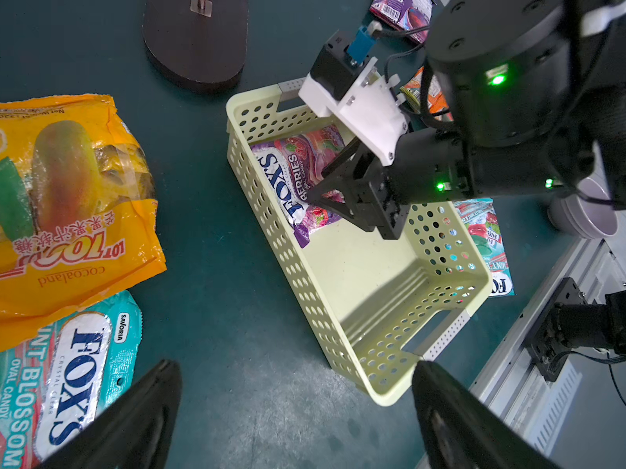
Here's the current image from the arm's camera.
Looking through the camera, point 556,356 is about 17.5in away.
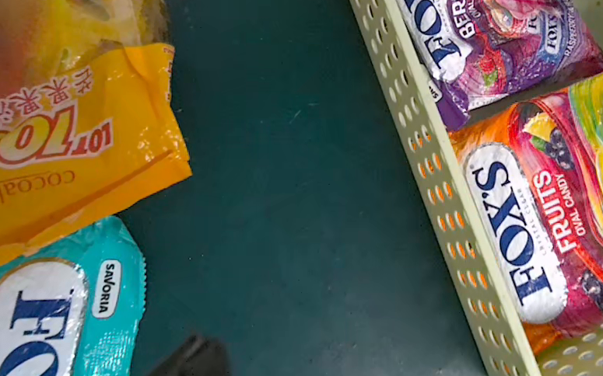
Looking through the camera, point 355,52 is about 12.6in away.
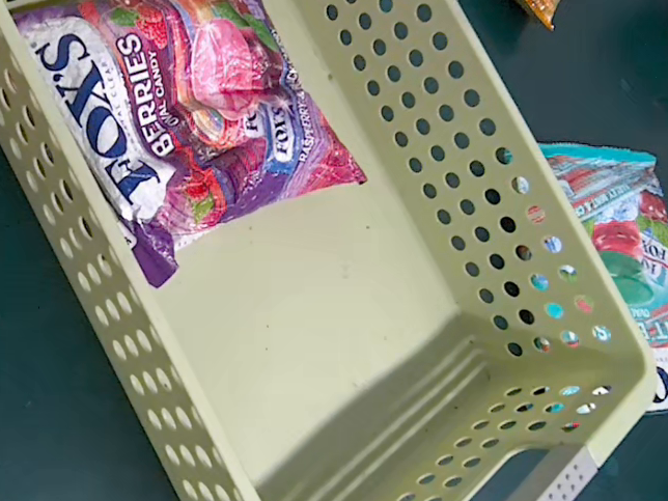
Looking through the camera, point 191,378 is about 8.7in away.
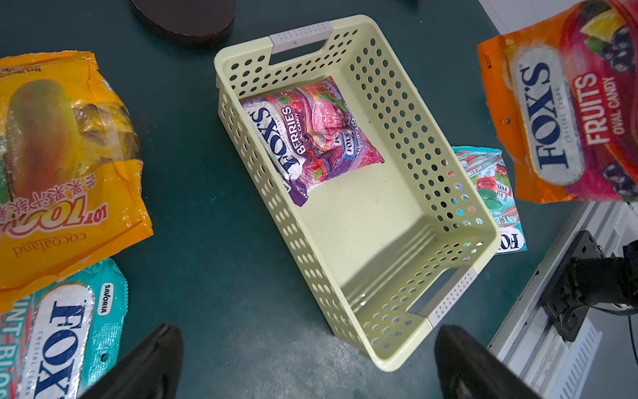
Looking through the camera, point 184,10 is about 11.9in away.
